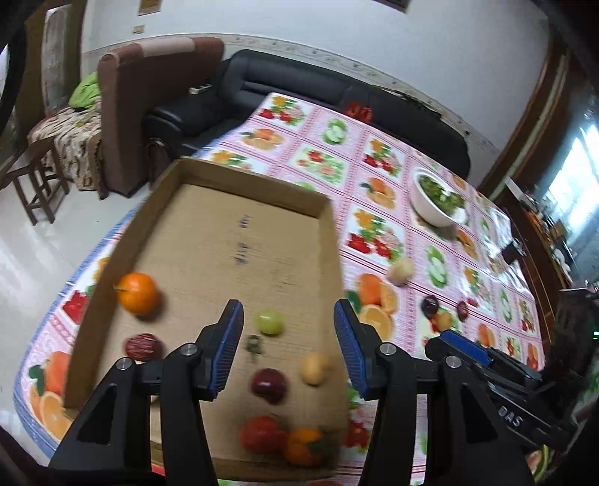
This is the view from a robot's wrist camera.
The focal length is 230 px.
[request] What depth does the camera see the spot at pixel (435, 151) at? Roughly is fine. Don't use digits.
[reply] one hundred twenty-one centimetres
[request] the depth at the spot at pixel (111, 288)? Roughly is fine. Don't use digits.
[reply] fifteen centimetres
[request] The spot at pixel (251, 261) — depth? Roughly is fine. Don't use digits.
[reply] twenty-three centimetres
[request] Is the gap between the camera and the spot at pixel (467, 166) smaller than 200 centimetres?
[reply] yes
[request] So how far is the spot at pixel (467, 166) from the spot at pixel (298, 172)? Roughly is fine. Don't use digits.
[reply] one hundred fifty-nine centimetres
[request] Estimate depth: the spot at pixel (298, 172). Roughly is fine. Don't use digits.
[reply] thirty-seven centimetres
